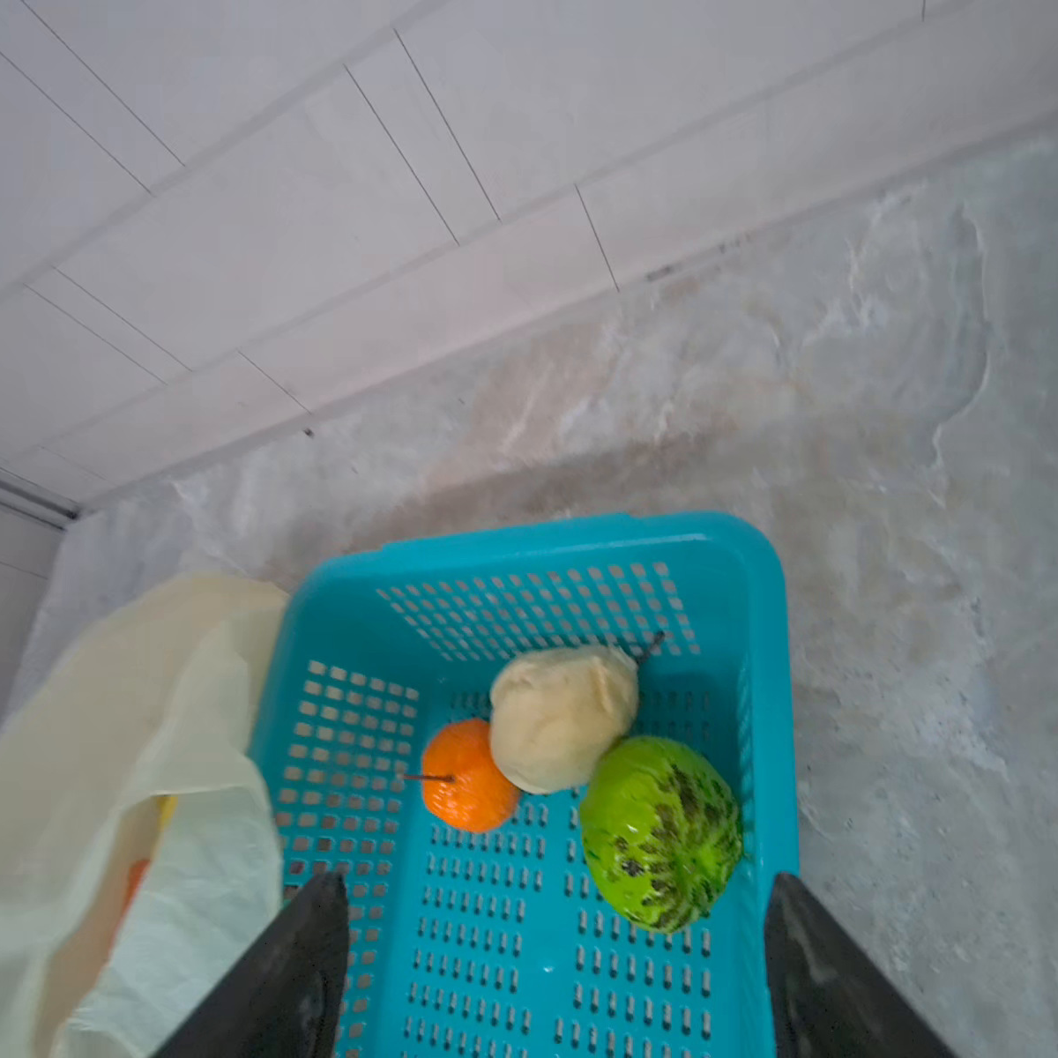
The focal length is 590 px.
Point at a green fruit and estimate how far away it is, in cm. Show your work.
Location: (660, 813)
Edges: (584, 795), (731, 871)
Apparent size = sqrt((731 - 584)**2 + (871 - 795)**2) = 165 px
Actual size ~ 6.8 cm
Distance = focal length * actual size / apparent size = 590 * 6.8 / 165 = 24.3 cm
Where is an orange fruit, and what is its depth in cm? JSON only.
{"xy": [473, 802], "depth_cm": 31.3}
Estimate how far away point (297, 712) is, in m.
0.316
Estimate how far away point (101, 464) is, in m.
0.671
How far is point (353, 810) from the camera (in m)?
0.338
